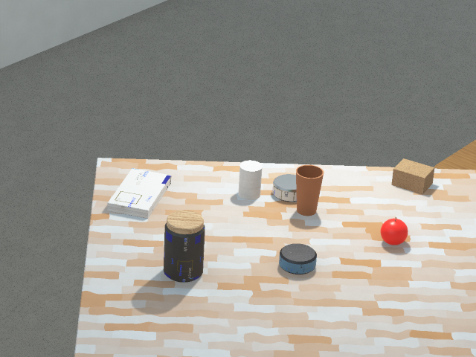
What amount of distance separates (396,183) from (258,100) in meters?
2.526

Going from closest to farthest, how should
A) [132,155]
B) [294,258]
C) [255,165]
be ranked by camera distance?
[294,258] < [255,165] < [132,155]

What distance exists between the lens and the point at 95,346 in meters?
3.194

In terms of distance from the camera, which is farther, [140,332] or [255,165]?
[255,165]

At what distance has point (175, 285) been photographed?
340.9 cm

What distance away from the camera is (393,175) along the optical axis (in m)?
3.835

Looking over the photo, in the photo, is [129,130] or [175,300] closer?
[175,300]

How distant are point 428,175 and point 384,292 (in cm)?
48.8

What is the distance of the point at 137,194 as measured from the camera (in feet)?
12.140

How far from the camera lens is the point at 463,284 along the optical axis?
347.1 cm

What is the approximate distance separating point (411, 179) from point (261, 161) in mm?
2090

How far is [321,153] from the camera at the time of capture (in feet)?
19.538

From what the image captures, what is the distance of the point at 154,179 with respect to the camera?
148.31 inches

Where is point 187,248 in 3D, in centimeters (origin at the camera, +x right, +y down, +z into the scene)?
(-11.2, 15.3, 336.9)

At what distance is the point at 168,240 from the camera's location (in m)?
3.379

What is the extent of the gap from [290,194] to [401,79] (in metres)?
2.929

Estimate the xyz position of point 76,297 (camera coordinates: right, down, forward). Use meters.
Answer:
(-0.531, 0.390, 5.016)
